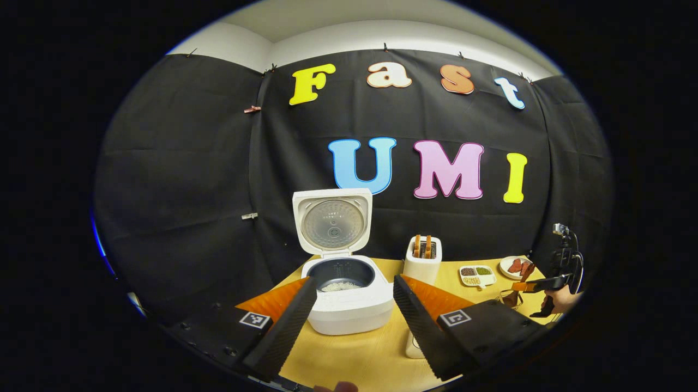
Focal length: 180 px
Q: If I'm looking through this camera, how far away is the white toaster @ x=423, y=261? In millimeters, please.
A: Its depth is about 516 millimeters.
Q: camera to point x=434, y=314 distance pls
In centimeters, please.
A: Looks like 7.1 centimeters.
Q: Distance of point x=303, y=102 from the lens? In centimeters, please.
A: It's roughly 78.9 centimeters from the lens.
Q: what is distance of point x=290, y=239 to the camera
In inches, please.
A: Its depth is about 39.0 inches.
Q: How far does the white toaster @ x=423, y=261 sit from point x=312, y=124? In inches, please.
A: The distance is about 33.7 inches.
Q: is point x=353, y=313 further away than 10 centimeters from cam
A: yes
